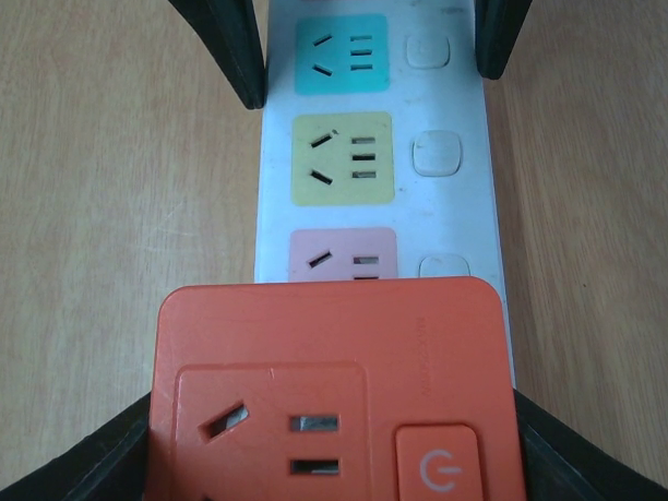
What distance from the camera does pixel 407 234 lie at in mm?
135

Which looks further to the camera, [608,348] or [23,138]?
[23,138]

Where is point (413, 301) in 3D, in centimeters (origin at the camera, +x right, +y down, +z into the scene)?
(1.3, 0.9, 7.2)

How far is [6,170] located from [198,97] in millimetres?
92

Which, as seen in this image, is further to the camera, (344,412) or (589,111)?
(589,111)

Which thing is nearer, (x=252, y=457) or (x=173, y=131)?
(x=252, y=457)

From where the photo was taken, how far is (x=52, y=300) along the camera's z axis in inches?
6.75

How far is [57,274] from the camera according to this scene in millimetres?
174

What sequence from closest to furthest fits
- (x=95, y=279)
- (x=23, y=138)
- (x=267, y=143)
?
(x=267, y=143)
(x=95, y=279)
(x=23, y=138)

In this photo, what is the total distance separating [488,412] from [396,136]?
0.328 feet

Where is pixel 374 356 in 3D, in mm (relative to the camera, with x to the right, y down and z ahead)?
(7, 17, 69)

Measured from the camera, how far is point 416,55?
15.1cm

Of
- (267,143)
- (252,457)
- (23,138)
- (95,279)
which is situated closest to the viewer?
(252,457)

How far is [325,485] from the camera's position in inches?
2.51

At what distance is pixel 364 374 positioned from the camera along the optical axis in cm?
6.8

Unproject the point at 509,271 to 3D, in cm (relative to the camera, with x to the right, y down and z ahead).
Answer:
(6.5, 0.8, 15.9)

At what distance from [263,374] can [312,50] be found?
12.6 cm

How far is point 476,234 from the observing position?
0.438 feet

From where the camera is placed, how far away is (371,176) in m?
0.141

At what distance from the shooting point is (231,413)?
69 mm

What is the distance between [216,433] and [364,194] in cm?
9.0

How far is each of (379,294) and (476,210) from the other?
0.248 feet

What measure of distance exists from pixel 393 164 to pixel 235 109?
85mm
